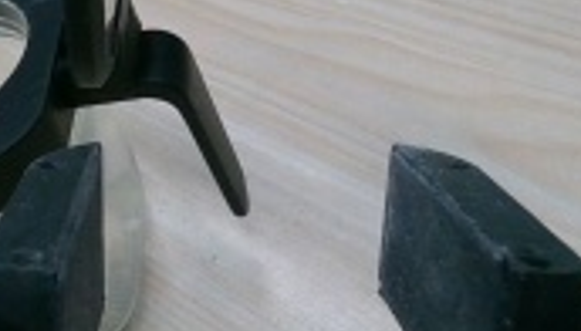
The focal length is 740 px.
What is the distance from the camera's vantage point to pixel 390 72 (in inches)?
10.11

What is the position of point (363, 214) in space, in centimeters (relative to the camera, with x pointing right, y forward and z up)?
(2.0, 21.8, -1.4)

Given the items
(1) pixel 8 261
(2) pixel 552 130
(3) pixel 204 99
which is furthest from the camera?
(2) pixel 552 130

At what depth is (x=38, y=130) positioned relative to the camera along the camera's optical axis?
0.14m

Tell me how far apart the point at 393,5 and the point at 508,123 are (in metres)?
0.07

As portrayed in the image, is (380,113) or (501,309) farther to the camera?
(380,113)

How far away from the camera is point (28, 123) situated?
0.447 ft

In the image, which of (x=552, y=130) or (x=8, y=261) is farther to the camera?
(x=552, y=130)

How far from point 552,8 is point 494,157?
2.92 inches

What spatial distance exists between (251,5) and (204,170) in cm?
8.7

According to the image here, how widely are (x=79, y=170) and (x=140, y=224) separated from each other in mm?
133

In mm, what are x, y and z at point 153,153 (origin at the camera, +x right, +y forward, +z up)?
(-46, 242, 4)

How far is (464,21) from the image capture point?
0.888 feet

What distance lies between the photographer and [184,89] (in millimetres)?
160

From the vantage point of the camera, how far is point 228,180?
0.605 ft

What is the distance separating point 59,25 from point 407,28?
0.487 ft

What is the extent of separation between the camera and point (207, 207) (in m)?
0.23

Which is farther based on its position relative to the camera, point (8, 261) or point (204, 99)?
point (204, 99)

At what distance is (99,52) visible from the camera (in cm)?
10.8

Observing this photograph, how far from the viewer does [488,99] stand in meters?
0.24

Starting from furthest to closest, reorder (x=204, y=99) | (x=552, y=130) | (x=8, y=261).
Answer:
(x=552, y=130), (x=204, y=99), (x=8, y=261)

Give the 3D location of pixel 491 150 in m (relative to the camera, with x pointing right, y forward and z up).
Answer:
(0.059, 0.230, 0.005)
